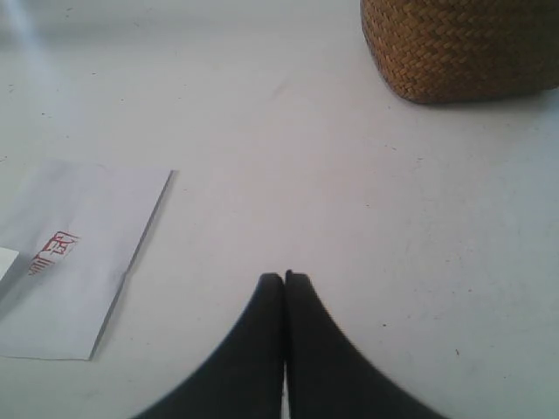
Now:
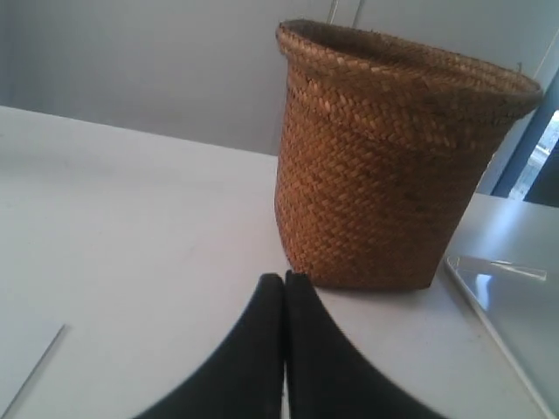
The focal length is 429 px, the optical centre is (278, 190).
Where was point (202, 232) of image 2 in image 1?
[286, 70]
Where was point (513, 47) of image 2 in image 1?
out of view
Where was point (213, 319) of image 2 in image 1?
[313, 151]
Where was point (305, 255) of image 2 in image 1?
[406, 70]
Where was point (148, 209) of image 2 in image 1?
[227, 55]
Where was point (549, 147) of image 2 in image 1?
out of view
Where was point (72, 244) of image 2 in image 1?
[162, 100]
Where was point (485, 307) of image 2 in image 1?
out of view
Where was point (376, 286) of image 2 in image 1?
[494, 93]
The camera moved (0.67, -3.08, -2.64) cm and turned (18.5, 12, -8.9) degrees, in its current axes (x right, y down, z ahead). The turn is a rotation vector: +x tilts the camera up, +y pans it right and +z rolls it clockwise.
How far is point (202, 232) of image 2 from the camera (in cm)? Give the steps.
Match in image 1: (286, 70)
Lens distortion: small
Corrected for the turn = (286, 70) rotated by (-18.5, -12, 8.9) degrees = (204, 206)
Shift in y = 206 − 232 = -26 px
Pixels from centre = 206 − 190 = 16 px
Depth = (focal length × move down − pixels from centre × move ahead) ÷ shift = (429 × (-3.08) − 16 × (-2.64)) ÷ (-26) = (-1321.32 − (-42.24)) ÷ (-26) = -1279.08 ÷ (-26) = 49.2 cm
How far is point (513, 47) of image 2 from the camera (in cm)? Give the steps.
Match in image 1: out of view, so can't triangulate
Estimated depth ≈ 103.1 cm
